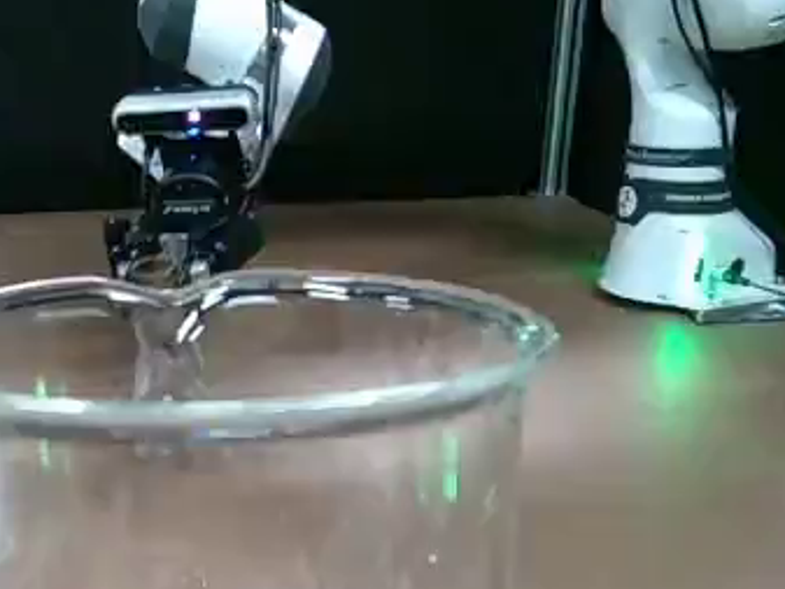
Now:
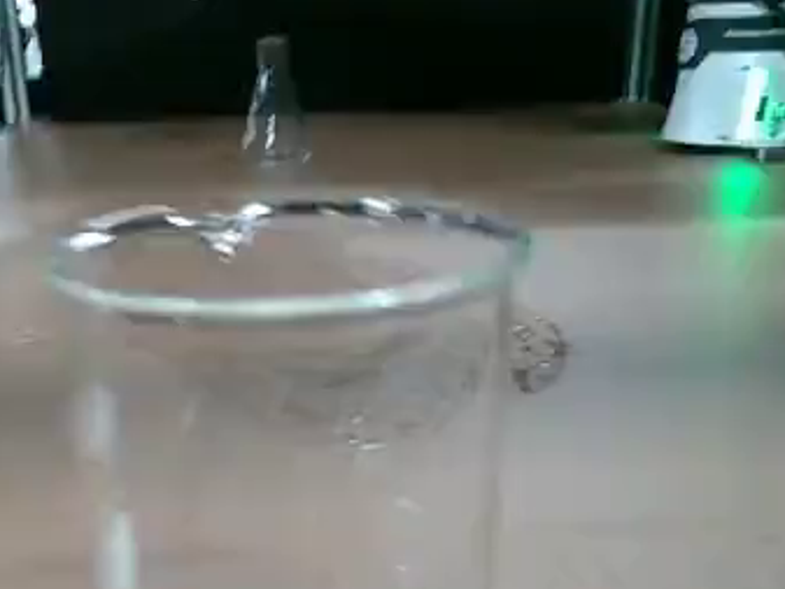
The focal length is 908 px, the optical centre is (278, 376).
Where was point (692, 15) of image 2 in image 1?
[631, 173]
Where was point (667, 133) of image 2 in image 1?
[606, 284]
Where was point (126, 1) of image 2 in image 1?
[34, 87]
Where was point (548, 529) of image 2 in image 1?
out of view
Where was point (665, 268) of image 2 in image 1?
[657, 567]
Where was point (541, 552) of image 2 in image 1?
out of view
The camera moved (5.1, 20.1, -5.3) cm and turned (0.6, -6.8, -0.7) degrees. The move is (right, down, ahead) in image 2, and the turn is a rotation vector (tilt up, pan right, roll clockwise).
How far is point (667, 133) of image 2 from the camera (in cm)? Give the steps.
Match in image 1: (606, 284)
Lens distortion: small
With the camera's turn undone = (606, 284) rotated by (-0.6, 6.8, 0.7) degrees = (735, 294)
Disparity in y = 294 − 133 = 161 px
Pixels from centre = 294 − 376 = -82 px
Depth = (focal length × move down − pixels from centre × move ahead) / disparity = (908 × 20.1 − (-82) × (-5.3)) / 161 = (18250.8 − 434.6) / 161 = 17816.2 / 161 = 110.7 cm
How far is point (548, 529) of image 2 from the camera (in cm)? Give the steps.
Match in image 1: out of view, so can't triangulate
Estimated depth ≈ 29.6 cm
